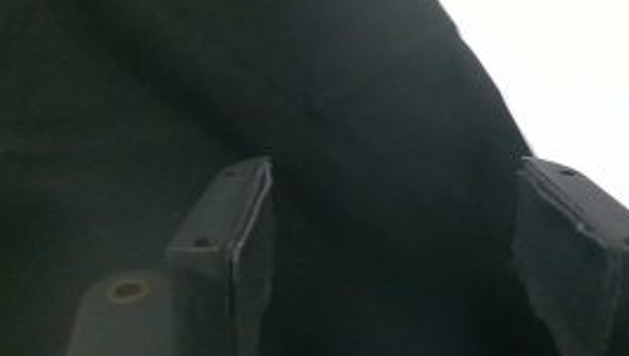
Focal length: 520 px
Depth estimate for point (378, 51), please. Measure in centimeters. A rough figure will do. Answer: 18 centimeters or so.
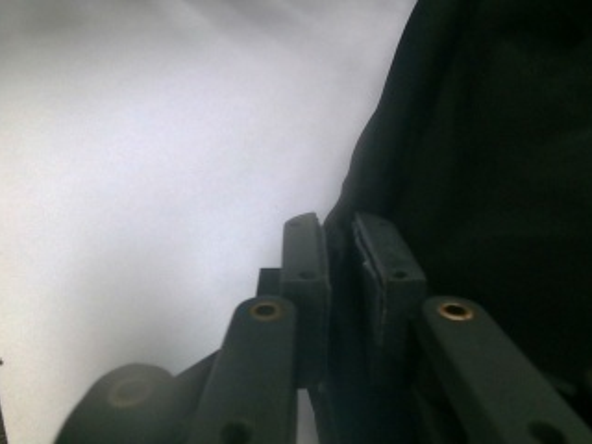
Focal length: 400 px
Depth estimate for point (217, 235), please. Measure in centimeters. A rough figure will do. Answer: 15 centimeters or so.
